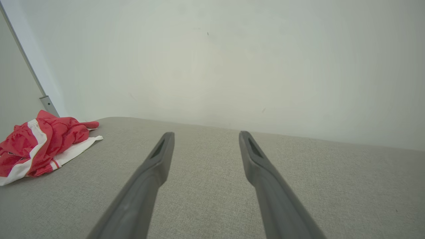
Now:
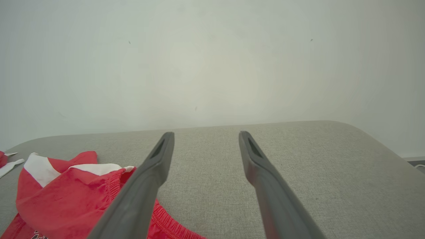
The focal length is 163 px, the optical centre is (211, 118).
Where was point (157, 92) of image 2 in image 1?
[226, 88]
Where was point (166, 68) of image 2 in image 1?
[240, 64]
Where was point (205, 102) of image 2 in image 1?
[276, 105]
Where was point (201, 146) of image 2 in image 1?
[280, 160]
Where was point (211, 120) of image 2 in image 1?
[278, 126]
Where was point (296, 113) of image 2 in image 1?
[393, 135]
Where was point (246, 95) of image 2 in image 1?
[331, 104]
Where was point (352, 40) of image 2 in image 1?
out of view
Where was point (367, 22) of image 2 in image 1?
out of view
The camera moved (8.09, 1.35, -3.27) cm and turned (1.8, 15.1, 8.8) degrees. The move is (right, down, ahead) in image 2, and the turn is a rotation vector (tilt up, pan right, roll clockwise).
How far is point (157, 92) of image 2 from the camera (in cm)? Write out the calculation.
Match in image 1: (226, 88)
Lens distortion: small
Corrected for the turn = (226, 88) rotated by (-1.8, -15.1, -8.8) degrees = (178, 94)
Disparity in x = 178 - 157 = 21 px
Pixels from centre = 178 - 211 = -33 px
Depth = (focal length · move right - pixels from centre · move ahead) / disparity = (163 · 8.09 - (-33) · (-3.27)) / 21 = (1318.67 - 107.91) / 21 = 1210.76 / 21 = 57.7 cm
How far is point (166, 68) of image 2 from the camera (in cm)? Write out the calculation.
Match in image 1: (240, 64)
Lens distortion: small
Corrected for the turn = (240, 64) rotated by (-1.8, -15.1, -8.8) degrees = (189, 69)
Disparity in x = 189 - 166 = 23 px
Pixels from centre = 189 - 211 = -22 px
Depth = (focal length · move right - pixels from centre · move ahead) / disparity = (163 · 8.09 - (-22) · (-3.27)) / 23 = (1318.67 - 71.94) / 23 = 1246.73 / 23 = 54.2 cm
